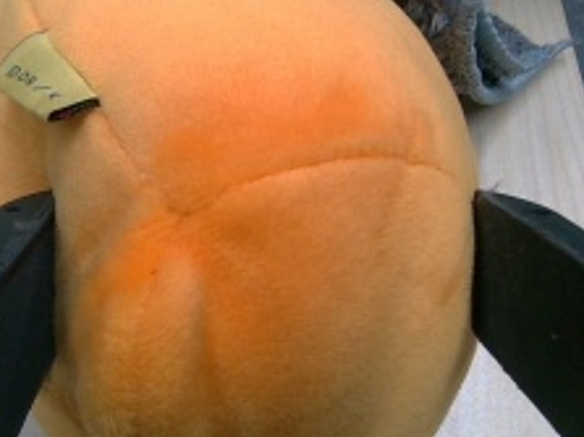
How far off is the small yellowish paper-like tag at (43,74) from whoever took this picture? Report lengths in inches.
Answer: About 3.0 in
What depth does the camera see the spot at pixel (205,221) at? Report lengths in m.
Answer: About 0.074 m
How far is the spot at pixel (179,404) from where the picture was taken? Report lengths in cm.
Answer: About 7.3 cm
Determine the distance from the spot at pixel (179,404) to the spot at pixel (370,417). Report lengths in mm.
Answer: About 27 mm
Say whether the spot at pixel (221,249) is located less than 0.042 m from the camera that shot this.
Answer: No
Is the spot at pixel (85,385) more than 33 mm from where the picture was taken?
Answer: Yes
